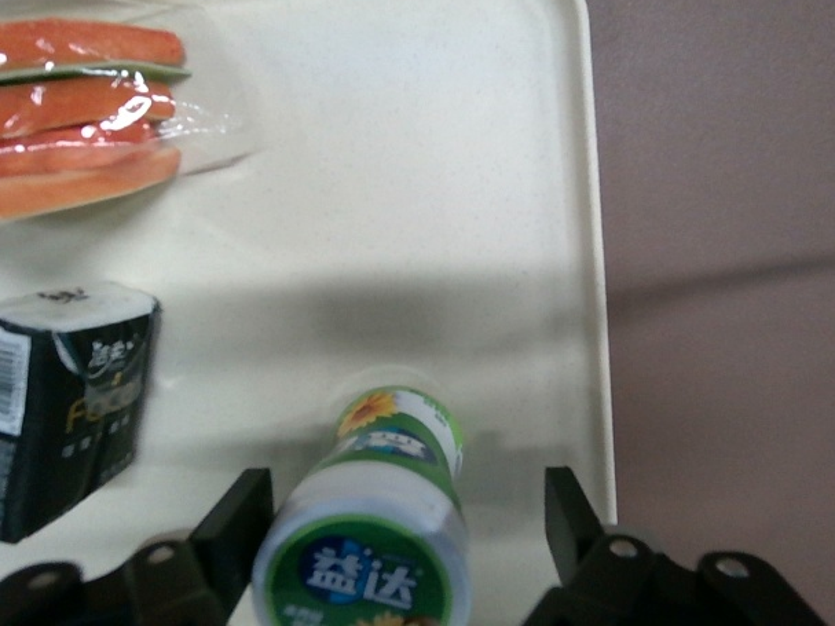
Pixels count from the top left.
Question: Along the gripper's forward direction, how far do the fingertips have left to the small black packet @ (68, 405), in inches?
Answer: 0.5 in

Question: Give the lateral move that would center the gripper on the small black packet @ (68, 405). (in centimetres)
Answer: left 10.9 cm

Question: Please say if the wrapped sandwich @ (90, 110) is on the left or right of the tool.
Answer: left

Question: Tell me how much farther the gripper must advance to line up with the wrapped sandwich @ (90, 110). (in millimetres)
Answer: 12 mm

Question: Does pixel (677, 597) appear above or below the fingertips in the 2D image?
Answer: below

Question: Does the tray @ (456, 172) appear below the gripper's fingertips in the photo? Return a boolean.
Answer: false

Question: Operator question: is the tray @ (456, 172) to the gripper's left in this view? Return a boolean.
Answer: false

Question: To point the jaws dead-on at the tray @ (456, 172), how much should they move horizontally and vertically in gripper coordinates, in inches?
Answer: right 0.5 in, then up 3.6 in

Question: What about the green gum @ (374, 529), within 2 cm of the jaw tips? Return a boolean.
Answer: false

